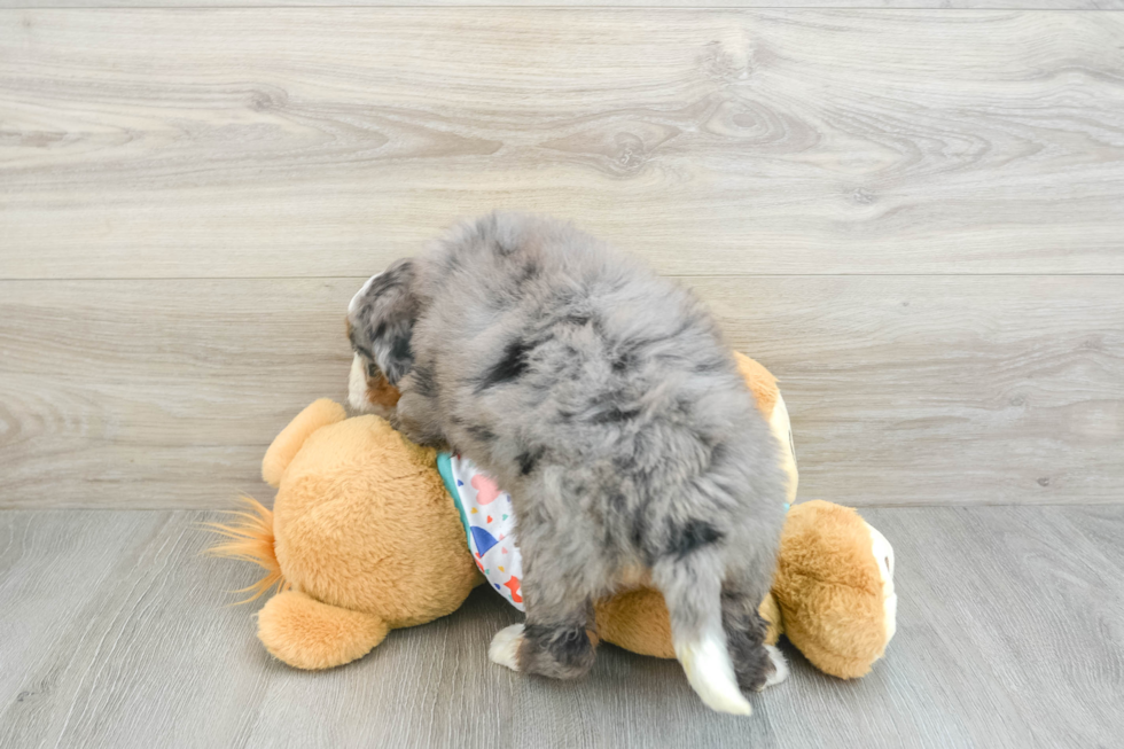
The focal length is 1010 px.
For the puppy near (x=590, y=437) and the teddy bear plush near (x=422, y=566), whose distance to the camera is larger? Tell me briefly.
The teddy bear plush, by depth.
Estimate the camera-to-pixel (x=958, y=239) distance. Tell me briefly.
I'd estimate 823mm.
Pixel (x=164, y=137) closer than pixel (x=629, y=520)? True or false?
false
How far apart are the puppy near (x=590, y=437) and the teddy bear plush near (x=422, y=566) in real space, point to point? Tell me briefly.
The distance is about 198mm.
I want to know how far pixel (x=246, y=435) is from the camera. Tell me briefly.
It's 868mm away.
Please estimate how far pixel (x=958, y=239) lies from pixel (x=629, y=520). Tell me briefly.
Roughly 425mm.
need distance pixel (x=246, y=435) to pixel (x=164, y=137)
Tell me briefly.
I get 253mm.
